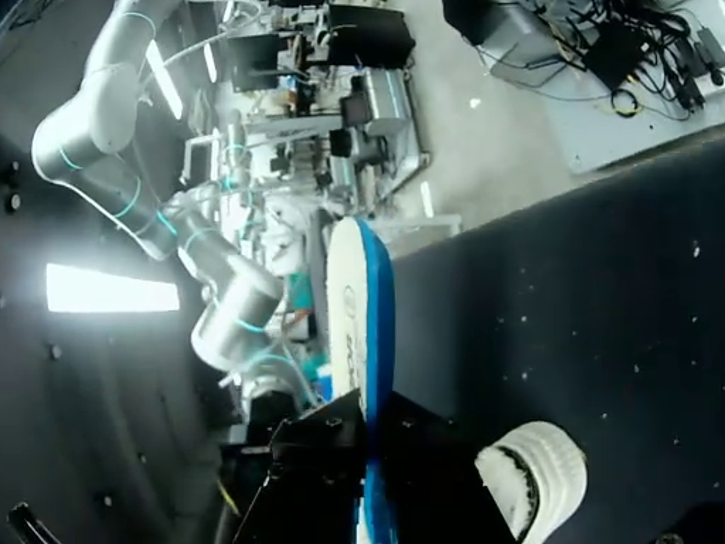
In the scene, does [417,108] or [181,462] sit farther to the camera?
[181,462]

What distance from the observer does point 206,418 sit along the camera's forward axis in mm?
4037

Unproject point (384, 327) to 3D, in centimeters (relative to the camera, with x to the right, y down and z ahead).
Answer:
(0.7, 1.8, 9.7)

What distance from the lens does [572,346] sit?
13.7cm

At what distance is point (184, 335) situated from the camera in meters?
3.972

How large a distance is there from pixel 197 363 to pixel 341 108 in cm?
434.5

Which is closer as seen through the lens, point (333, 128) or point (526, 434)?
point (526, 434)

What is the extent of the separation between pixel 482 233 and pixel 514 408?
139mm

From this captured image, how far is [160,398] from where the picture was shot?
2.939 meters

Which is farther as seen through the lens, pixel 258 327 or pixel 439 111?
pixel 439 111

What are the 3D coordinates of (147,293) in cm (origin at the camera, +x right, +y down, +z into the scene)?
(-198.4, 17.7, 225.0)

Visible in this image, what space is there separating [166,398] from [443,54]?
4529 millimetres

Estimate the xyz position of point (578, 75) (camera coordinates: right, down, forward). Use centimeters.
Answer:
(60.7, -57.4, 54.7)

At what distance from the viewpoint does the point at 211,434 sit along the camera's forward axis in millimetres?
4000

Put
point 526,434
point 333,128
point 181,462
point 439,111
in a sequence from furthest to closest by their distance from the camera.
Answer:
point 181,462 → point 333,128 → point 439,111 → point 526,434

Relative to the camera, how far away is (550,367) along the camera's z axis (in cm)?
15.5

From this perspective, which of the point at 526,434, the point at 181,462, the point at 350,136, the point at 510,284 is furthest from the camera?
the point at 181,462

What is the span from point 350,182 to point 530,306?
3149 millimetres

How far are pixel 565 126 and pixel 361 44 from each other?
1442 millimetres

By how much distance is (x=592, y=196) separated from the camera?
0.378 feet

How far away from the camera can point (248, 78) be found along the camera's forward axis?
1702mm

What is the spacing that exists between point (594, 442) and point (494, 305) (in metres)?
0.127

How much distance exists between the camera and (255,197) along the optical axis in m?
2.071
